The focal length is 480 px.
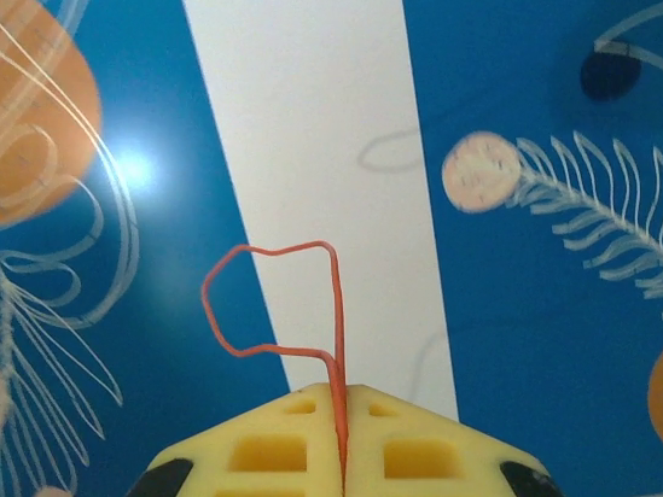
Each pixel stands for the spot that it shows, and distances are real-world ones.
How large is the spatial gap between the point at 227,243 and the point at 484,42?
0.665 ft

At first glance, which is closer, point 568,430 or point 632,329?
point 632,329

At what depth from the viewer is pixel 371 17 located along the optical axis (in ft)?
0.879

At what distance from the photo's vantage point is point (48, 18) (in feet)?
0.894

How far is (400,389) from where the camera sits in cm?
36.1

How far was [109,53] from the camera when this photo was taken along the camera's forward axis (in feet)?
0.914

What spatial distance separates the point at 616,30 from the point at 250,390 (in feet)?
1.115

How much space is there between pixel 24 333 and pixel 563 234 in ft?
1.275

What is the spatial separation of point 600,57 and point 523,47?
0.152ft

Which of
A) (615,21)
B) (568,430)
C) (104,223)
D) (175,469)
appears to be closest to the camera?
(175,469)

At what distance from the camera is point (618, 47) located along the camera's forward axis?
0.885 feet

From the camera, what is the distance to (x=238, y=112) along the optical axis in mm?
289

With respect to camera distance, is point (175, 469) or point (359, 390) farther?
point (359, 390)

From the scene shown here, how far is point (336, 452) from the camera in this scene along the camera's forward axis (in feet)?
0.224

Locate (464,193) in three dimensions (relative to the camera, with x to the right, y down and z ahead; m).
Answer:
(0.086, -0.035, 0.304)

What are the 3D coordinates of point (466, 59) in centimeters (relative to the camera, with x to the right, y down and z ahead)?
(8.0, -11.1, 27.5)

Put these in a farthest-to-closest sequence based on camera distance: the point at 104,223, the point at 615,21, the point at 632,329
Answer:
the point at 632,329
the point at 104,223
the point at 615,21

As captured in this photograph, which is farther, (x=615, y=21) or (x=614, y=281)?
(x=614, y=281)

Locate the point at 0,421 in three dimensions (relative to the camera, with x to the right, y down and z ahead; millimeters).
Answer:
(-263, 138, 381)

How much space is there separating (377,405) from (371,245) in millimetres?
239

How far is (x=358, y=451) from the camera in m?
0.068

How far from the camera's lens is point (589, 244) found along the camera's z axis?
315 millimetres

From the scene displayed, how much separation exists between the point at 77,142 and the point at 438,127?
0.226 meters
